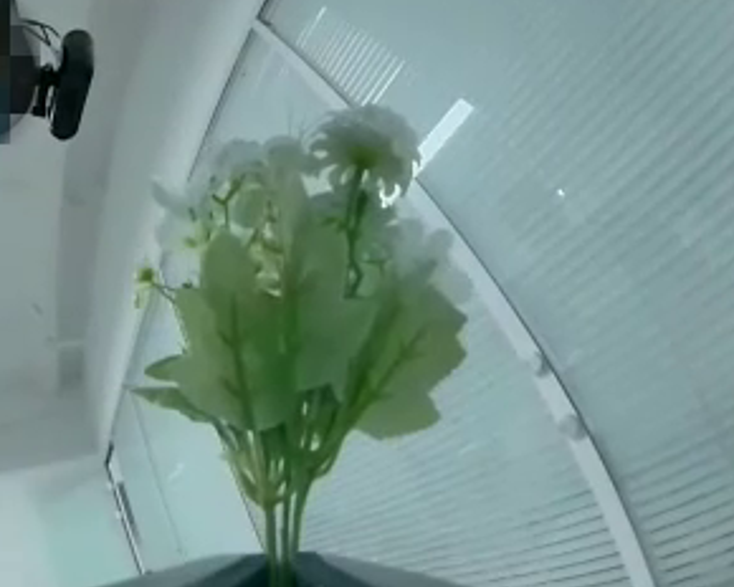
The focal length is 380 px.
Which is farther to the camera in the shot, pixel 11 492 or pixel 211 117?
pixel 11 492

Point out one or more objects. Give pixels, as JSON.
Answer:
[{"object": "blooms", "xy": [365, 148]}]

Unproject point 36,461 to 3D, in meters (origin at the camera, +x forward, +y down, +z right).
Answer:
(2.389, 1.456, -2.938)

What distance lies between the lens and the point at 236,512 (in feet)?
3.89

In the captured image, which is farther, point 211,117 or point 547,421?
point 211,117

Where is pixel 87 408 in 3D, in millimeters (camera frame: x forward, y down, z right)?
(2943, 1065, -2692)

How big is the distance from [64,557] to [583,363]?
380.6 cm

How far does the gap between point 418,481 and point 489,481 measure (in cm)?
15.2

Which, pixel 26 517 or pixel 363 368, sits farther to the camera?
pixel 26 517

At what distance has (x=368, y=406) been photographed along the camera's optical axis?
0.11 metres

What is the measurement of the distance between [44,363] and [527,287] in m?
3.58

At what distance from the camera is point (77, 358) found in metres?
2.70

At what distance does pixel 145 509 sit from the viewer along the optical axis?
1.98m

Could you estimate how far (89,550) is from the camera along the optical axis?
7.304ft

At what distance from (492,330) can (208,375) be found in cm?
59.9

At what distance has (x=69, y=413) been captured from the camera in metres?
2.83

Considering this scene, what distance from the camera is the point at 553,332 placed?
58.1 centimetres

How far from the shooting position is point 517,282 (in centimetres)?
62.0
